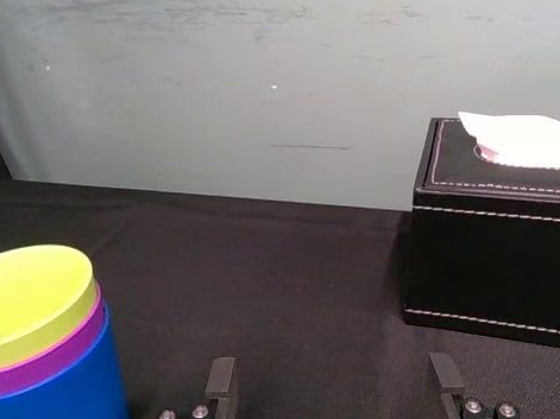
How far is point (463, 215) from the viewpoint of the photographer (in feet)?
0.799

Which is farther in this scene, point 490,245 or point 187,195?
point 187,195

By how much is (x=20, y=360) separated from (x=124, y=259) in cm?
23.4

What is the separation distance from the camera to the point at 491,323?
10.63 inches

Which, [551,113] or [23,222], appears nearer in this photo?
[23,222]

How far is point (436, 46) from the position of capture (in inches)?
22.98

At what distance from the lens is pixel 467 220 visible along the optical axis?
9.62 inches

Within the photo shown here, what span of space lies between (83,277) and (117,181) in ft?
2.373

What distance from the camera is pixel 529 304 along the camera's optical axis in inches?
10.07

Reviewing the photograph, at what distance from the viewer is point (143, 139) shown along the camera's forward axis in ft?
2.637

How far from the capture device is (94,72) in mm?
774

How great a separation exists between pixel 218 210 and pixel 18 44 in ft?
1.906

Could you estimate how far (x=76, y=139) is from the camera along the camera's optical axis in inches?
33.62

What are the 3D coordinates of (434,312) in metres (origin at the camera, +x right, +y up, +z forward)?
(0.095, -0.064, 0.281)

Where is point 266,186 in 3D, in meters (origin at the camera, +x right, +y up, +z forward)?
(-0.020, 0.036, 0.766)

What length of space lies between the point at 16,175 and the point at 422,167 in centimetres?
91.2

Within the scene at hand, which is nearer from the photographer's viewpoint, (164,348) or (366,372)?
(366,372)

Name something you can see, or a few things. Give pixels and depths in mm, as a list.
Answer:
- purple cup (37,368): 163 mm
